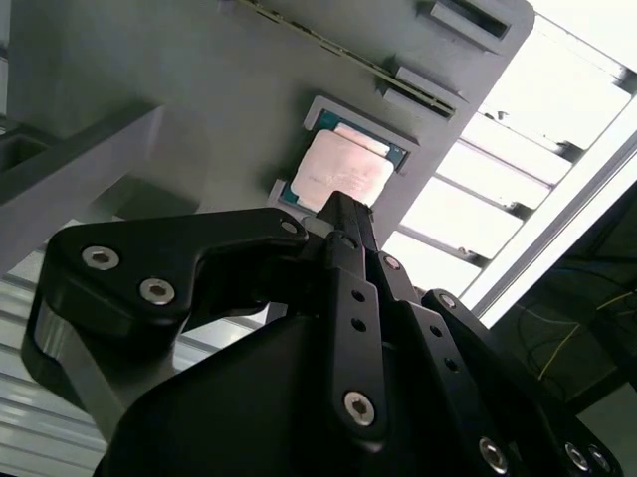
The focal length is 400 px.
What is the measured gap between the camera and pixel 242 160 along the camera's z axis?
0.700ft

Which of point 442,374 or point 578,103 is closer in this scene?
point 442,374

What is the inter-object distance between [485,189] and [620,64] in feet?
0.273

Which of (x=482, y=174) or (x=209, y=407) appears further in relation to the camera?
(x=482, y=174)

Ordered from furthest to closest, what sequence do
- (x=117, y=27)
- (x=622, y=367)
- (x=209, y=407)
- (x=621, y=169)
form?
1. (x=622, y=367)
2. (x=621, y=169)
3. (x=117, y=27)
4. (x=209, y=407)

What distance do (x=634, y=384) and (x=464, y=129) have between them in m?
1.246

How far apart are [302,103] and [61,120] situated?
129 millimetres

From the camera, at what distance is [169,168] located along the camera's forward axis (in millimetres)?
218

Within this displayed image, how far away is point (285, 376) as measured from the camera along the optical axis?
0.236 ft

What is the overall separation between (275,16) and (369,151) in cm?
7.3

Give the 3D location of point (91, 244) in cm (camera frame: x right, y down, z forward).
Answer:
(-4.2, 0.2, 7.3)

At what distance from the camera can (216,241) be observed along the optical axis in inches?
3.62

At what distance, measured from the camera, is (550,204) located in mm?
226

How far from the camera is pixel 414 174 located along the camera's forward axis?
0.697ft

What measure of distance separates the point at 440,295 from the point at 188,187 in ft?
0.520

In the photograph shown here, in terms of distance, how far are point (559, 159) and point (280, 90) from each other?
0.154m

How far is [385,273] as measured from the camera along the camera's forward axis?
0.118 metres

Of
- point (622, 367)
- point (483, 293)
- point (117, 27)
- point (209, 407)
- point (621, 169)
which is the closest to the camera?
point (209, 407)

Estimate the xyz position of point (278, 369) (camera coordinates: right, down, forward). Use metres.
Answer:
(-0.007, 0.025, 0.073)

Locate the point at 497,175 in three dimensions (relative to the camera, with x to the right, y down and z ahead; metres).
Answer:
(0.101, -0.034, 0.219)

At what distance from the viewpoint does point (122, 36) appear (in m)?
0.184

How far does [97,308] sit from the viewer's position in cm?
6.6
